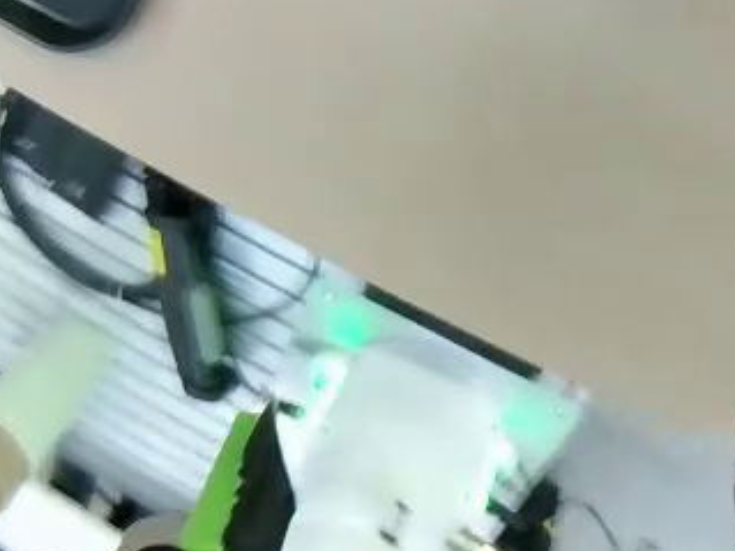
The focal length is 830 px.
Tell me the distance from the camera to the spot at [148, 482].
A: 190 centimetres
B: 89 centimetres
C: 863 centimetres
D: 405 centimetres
B
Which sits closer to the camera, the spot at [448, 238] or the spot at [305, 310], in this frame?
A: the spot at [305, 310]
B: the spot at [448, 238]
B
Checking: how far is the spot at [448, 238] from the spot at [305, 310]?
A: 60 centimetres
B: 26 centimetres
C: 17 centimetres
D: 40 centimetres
B
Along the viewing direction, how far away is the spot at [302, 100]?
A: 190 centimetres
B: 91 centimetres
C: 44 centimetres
C
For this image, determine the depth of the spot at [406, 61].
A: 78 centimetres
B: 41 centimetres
B
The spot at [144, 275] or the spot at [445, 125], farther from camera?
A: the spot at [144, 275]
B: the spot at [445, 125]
A
